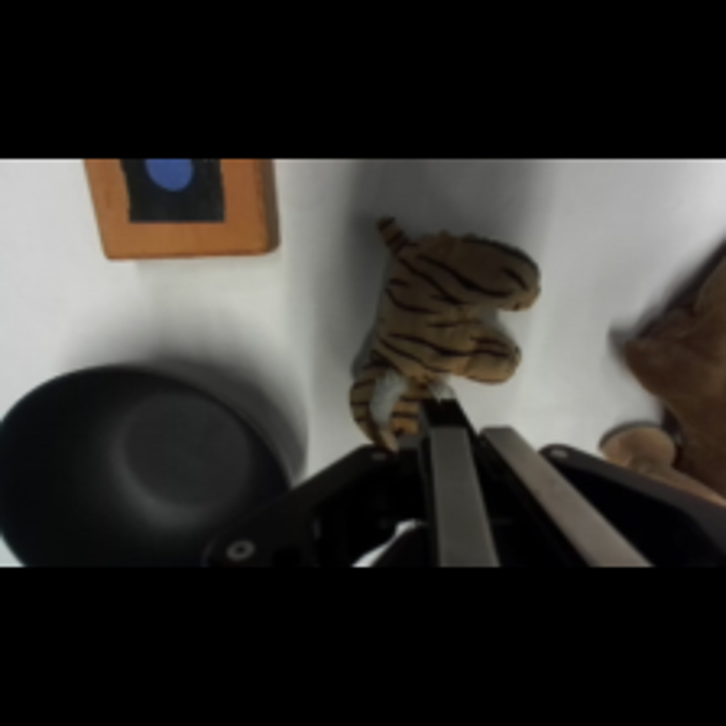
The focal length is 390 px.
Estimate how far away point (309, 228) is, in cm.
24.4
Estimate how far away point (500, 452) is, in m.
0.103
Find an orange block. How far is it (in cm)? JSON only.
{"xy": [183, 205], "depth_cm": 20.6}
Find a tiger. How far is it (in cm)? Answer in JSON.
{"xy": [442, 325], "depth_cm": 21.2}
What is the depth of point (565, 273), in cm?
25.6
